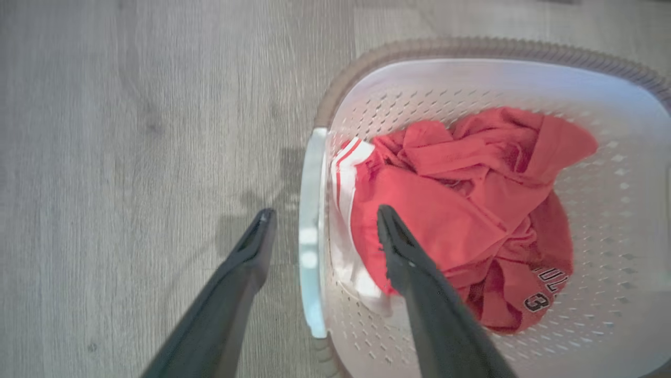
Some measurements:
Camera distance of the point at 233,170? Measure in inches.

11.6 inches.

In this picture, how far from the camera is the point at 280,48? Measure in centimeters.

31.2 centimeters.

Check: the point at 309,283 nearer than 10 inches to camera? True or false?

True.

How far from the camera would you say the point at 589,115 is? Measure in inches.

8.6 inches.

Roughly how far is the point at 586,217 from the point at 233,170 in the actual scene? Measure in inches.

15.0 inches.

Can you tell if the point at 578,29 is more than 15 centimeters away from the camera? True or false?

True.

